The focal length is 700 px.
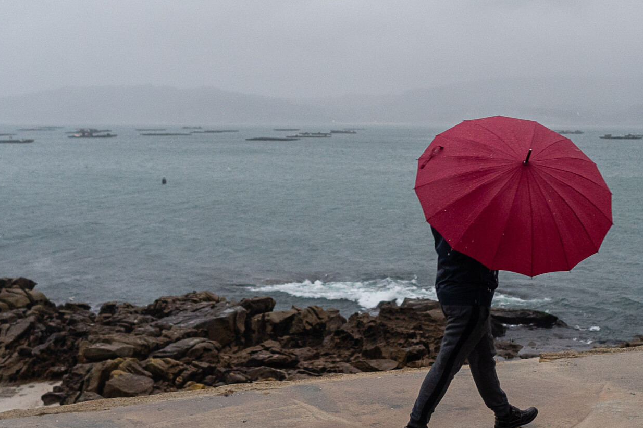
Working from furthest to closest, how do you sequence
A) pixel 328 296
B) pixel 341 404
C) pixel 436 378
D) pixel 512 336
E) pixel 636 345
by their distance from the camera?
pixel 328 296 > pixel 512 336 > pixel 636 345 > pixel 341 404 > pixel 436 378

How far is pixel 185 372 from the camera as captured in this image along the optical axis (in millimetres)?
10451

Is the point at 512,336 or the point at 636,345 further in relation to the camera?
the point at 512,336

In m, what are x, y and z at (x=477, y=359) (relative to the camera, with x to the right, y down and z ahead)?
(1.11, 1.04, 5.15)

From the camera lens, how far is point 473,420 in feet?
19.2

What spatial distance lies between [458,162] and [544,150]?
562mm

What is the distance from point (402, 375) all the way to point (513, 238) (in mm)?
3714

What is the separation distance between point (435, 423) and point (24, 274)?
23992 mm

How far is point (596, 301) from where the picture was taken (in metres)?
22.6

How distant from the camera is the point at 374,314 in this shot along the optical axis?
20444 millimetres

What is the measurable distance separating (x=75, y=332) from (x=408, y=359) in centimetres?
735

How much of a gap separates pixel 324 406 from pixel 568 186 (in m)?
3.07

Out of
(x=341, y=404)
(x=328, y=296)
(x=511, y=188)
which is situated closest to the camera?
(x=511, y=188)

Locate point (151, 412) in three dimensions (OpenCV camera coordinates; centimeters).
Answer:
(-150, 174, 625)

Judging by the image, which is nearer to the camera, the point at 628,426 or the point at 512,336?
the point at 628,426

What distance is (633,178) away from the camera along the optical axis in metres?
70.4

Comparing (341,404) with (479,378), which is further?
(341,404)

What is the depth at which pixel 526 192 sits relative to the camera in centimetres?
428

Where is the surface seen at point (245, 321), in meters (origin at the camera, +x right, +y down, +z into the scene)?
(-1.73, 2.42, 16.02)

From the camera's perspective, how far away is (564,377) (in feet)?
23.0

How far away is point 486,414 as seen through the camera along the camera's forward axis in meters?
5.97

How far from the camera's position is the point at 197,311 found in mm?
17727

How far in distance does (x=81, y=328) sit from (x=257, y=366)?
5.70 metres
